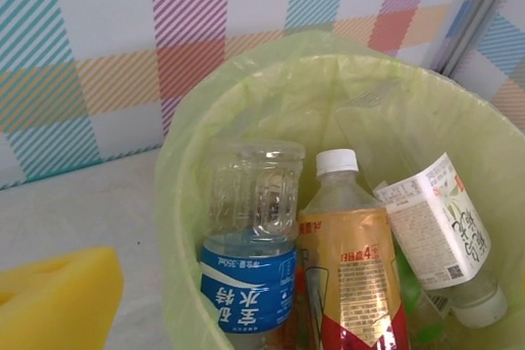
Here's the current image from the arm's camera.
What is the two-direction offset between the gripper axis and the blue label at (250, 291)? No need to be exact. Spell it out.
Left forty-two millimetres, then down one hundred thirty millimetres
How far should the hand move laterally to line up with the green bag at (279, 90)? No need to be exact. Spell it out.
Left thirty millimetres
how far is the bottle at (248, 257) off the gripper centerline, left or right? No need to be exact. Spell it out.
Left forty-four millimetres
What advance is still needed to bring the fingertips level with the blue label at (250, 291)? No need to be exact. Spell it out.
One hundred four millimetres
